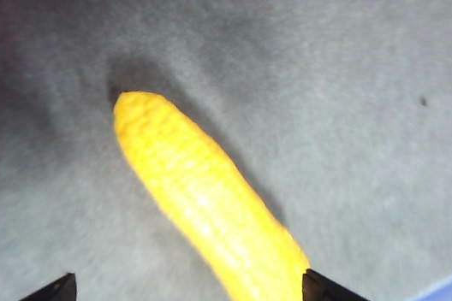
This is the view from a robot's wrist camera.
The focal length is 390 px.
**What is the yellow corn cob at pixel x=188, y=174's position relative to the fingertips, in the tool frame? Report lengths in cm. Number only. Positive means right and down and forward.**
[-0.1, -2.7, 4.3]

